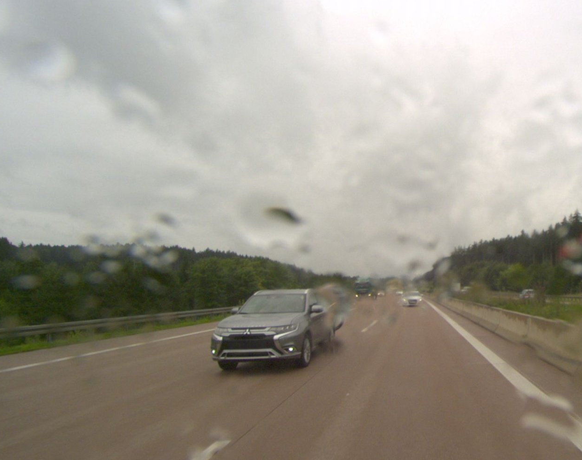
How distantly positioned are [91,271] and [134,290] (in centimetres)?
876

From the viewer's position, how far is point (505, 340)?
1050cm

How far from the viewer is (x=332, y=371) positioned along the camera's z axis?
28.7 feet

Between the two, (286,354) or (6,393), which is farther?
(6,393)

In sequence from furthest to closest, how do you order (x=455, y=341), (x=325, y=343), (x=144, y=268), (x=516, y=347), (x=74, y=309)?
(x=144, y=268) > (x=74, y=309) > (x=455, y=341) > (x=325, y=343) > (x=516, y=347)

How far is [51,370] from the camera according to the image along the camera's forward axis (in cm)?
1213

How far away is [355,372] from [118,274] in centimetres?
8129

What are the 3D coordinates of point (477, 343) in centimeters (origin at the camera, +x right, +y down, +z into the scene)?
(530, 316, 1092)

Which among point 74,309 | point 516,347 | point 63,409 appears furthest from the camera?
point 74,309

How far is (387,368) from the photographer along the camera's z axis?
8.49 meters

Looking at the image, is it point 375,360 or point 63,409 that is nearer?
point 63,409

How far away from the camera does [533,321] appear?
8728mm

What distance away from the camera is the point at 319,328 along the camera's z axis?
9876mm

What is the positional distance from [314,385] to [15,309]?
85125mm

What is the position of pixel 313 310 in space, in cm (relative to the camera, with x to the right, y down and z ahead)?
(59, 184, 982)

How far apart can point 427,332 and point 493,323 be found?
2.50 m

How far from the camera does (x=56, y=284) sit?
79.2 meters

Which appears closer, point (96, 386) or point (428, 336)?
point (96, 386)

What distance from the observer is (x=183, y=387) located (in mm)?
8457

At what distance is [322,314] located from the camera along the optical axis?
9.76 metres

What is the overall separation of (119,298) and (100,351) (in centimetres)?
7097

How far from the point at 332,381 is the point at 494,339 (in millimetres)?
6801

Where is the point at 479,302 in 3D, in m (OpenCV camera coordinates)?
(8.89, 3.31, 18.37)
